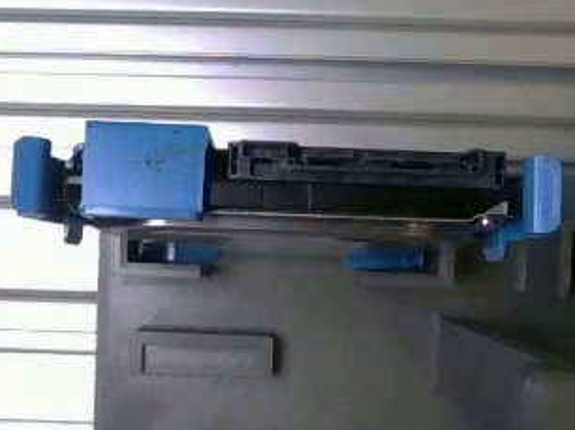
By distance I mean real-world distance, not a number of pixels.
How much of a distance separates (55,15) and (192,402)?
176 mm

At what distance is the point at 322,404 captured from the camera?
1.001 feet

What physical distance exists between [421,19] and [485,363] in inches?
6.23

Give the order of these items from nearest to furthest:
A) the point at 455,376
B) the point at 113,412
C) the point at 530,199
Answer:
the point at 530,199 → the point at 455,376 → the point at 113,412

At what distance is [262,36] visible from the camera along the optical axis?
0.322m

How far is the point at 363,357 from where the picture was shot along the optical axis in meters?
0.307

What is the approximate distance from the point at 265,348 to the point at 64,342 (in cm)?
9.1

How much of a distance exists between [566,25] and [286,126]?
0.410 feet

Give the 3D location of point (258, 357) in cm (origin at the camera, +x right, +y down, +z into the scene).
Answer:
(-1.2, 5.8, 29.7)

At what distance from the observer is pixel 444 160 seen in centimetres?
16.5

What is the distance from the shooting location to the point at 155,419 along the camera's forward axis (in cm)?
30.2

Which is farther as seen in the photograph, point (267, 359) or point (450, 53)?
point (450, 53)

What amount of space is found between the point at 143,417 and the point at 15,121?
0.457ft

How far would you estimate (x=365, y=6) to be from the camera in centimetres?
32.3

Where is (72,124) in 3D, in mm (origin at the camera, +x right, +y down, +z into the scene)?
(-93, -39, 321)

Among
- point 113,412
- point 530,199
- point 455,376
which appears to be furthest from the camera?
point 113,412

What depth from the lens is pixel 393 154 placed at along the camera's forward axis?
0.166m

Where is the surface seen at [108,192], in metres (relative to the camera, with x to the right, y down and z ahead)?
(-0.038, -0.005, 0.156)

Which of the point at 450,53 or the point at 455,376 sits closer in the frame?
the point at 455,376

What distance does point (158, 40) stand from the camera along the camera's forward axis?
12.69 inches

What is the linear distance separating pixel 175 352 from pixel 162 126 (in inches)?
6.29

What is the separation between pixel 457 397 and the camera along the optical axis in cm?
28.0

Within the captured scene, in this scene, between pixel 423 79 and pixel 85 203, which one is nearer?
pixel 85 203
